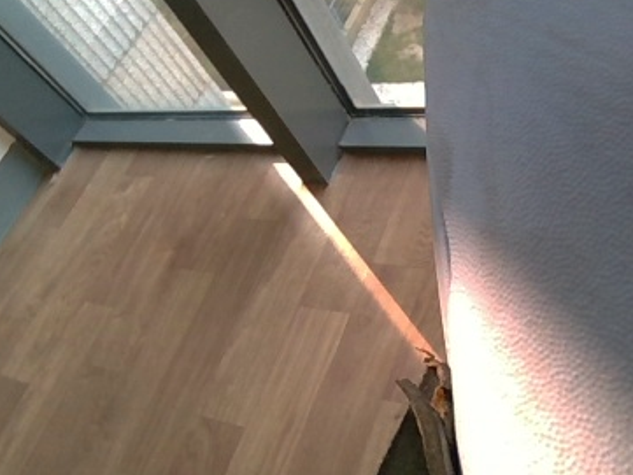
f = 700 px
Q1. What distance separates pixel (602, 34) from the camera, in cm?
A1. Roughly 7 cm

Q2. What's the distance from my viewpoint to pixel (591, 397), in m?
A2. Roughly 0.06 m

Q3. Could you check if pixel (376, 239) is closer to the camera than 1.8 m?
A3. Yep

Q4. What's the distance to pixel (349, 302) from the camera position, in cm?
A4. Roughly 108 cm

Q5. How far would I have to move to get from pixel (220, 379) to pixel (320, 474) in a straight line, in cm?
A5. Roughly 26 cm

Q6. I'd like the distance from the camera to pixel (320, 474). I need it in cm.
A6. Roughly 93 cm

